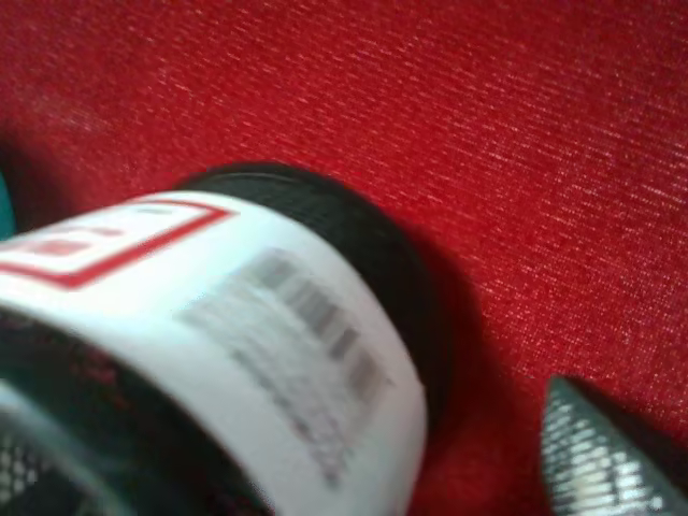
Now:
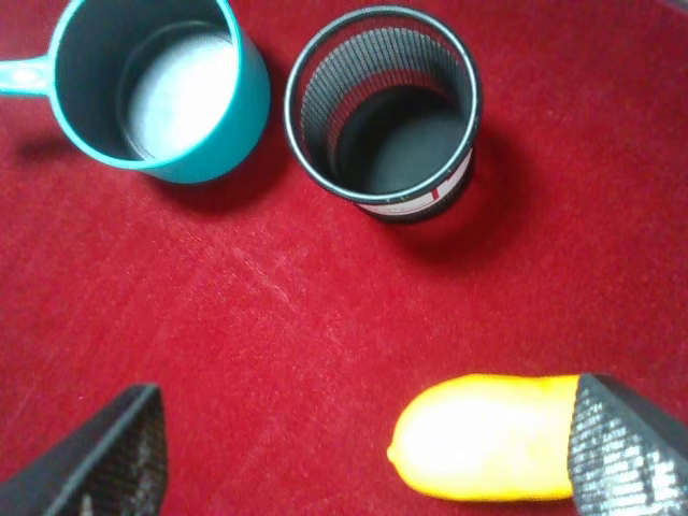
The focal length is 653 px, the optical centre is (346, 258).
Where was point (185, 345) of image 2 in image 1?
out of view
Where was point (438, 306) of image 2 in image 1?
out of view
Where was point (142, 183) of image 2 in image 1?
out of view
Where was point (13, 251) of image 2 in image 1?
out of view
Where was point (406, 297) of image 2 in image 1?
out of view
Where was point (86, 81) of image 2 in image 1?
out of view
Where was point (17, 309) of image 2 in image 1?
out of view
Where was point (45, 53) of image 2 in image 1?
out of view
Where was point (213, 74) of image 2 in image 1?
out of view
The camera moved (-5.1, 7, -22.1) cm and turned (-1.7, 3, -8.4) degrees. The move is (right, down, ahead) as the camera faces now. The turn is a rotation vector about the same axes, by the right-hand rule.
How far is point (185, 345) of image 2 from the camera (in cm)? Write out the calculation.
Match in image 1: out of view, so can't triangulate
Depth ≈ 39.5 cm
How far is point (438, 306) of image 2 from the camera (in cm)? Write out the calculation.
Match in image 1: out of view, so can't triangulate
Depth ≈ 36.9 cm
